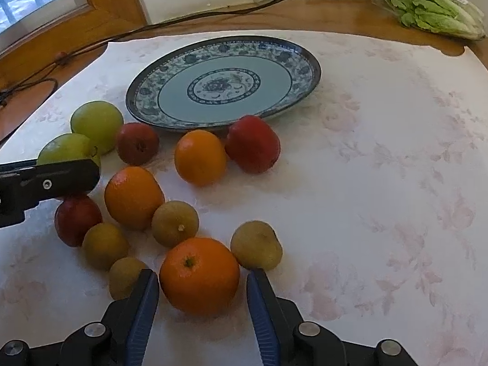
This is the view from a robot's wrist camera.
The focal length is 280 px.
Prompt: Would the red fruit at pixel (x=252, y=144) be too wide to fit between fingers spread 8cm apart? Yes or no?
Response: no

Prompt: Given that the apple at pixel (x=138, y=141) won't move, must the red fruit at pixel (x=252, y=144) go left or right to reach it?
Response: left

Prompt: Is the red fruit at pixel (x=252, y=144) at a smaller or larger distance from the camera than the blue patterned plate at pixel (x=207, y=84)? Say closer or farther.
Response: closer

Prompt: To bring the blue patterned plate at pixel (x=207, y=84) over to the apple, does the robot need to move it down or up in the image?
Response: down

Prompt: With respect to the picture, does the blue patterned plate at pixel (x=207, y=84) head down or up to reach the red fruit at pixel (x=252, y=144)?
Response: down

